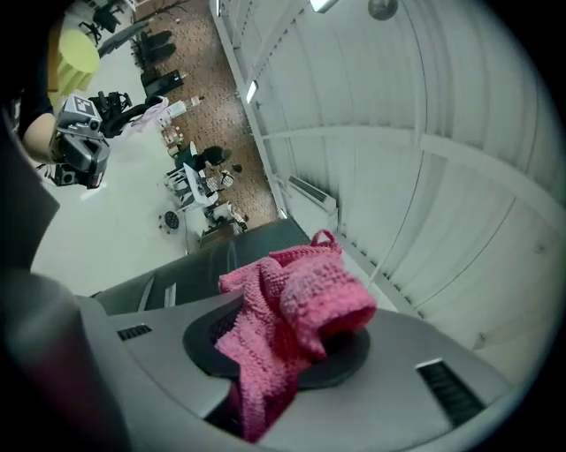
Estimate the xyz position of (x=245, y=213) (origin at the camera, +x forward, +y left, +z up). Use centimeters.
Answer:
(499.0, 139.2, 43.7)

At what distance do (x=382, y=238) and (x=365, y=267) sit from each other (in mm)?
540

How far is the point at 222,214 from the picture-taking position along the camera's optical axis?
4314 mm

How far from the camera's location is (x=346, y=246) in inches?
82.07

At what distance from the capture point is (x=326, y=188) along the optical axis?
218.9 cm

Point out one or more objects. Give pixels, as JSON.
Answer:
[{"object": "bunched pink cloth", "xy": [296, 305]}]

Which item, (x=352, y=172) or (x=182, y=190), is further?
(x=182, y=190)

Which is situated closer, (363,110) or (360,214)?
(363,110)

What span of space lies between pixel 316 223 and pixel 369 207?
3.856ft

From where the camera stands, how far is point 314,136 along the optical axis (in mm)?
1812

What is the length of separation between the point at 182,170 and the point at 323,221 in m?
2.984

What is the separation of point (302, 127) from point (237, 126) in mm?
2533

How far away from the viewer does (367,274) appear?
163.4 cm

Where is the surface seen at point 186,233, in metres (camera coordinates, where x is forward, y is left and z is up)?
(2.511, 2.056, -0.193)

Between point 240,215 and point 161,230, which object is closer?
point 161,230

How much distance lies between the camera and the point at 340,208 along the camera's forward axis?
2061 mm

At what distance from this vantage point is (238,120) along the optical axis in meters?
3.241

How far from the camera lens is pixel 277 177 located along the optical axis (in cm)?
405.8
